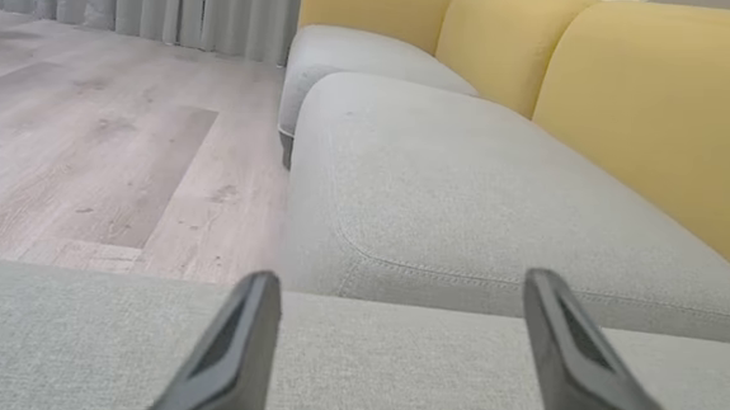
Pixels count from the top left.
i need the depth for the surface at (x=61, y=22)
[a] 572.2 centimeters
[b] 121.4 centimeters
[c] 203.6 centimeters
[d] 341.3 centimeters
d

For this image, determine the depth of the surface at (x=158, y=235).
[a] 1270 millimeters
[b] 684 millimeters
a

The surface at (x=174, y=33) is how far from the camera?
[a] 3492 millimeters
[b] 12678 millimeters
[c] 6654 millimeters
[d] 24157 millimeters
a

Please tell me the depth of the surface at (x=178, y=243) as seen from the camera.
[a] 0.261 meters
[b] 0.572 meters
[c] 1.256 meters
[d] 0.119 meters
c

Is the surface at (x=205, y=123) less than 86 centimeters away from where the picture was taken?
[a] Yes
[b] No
b

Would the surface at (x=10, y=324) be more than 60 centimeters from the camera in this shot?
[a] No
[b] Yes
a

